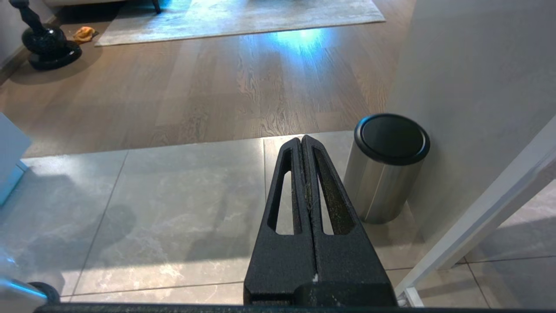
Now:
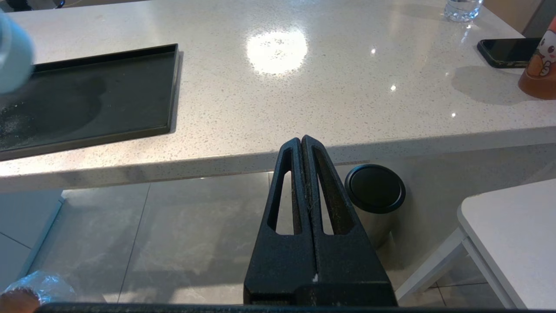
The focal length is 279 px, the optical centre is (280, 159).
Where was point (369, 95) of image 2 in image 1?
out of view
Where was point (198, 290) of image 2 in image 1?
[176, 266]
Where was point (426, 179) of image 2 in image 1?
[458, 118]
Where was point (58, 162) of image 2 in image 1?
out of view
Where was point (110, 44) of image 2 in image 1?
out of view
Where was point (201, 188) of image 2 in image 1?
[186, 154]
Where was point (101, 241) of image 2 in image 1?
[65, 212]
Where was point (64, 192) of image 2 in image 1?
[28, 160]
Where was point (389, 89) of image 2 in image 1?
out of view
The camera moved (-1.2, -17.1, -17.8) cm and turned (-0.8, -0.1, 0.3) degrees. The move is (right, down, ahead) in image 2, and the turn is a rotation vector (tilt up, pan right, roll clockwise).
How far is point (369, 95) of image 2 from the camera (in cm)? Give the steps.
Match in image 1: out of view, so can't triangulate
Depth ≈ 44.5 cm
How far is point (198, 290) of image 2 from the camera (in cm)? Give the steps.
Match in image 1: (176, 266)
Lens distortion: small
Without the rotation = (176, 266) rotated by (0.8, 0.1, -0.3) degrees = (178, 262)
Parallax in y = 262 − 290 = -28 px
Pixels from centre = 262 − 159 = 103 px
Depth = (focal length × move down − pixels from centre × move ahead) / parallax = (279 × (-17.1) − 103 × (-17.8)) / (-28) = (-4770.9 − (-1833.4)) / (-28) = -2937.5 / (-28) = 104.9 cm
